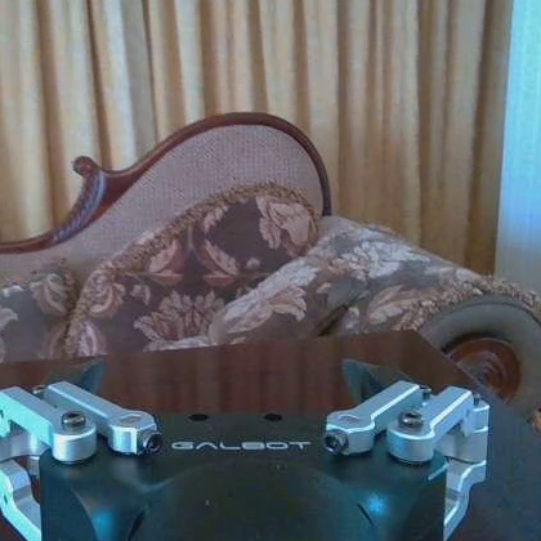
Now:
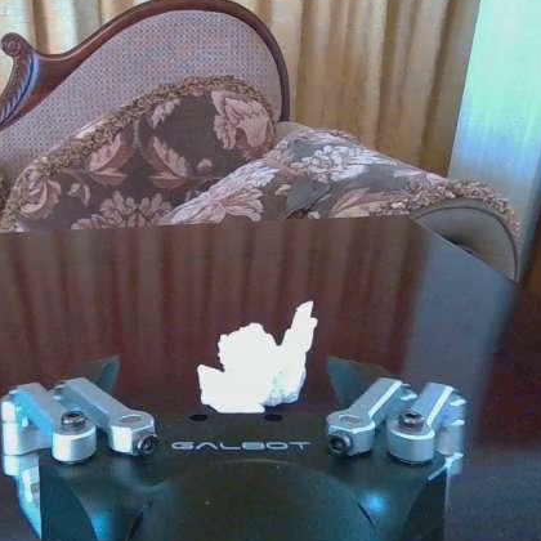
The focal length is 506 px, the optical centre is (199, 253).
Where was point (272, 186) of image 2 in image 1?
[314, 284]
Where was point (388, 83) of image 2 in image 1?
[427, 169]
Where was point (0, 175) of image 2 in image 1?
[72, 279]
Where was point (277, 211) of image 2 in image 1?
[319, 309]
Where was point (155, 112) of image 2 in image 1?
[206, 219]
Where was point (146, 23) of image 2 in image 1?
[196, 140]
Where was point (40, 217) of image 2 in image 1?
[107, 316]
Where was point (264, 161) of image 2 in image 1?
[307, 260]
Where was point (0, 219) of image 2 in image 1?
[72, 319]
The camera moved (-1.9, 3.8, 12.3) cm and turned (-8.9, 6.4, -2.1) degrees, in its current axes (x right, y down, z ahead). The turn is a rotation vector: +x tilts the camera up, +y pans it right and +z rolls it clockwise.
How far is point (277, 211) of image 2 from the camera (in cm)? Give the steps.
Match in image 1: (319, 309)
Lens distortion: small
With the camera's turn undone = (319, 309) rotated by (8.9, -6.4, 2.1) degrees = (259, 233)
Parallax in y = 233 - 211 = 22 px
Pixels from centre = 233 - 253 = -20 px
Depth = (focal length * move down - pixels from centre * move ahead) / parallax = (506 * 3.8 - (-20) * 12.3) / 22 = (1922.8 - (-246)) / 22 = 2168.8 / 22 = 98.6 cm
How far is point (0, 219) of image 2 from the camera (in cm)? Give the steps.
Match in image 1: (72, 319)
Lens distortion: small
With the camera's turn undone = (72, 319) rotated by (8.9, -6.4, 2.1) degrees = (10, 235)
Parallax in y = 235 - 219 = 16 px
Pixels from centre = 235 - 253 = -18 px
Depth = (focal length * move down - pixels from centre * move ahead) / parallax = (506 * 3.8 - (-18) * 12.3) / 16 = (1922.8 - (-221.4)) / 16 = 2144.2 / 16 = 134.0 cm
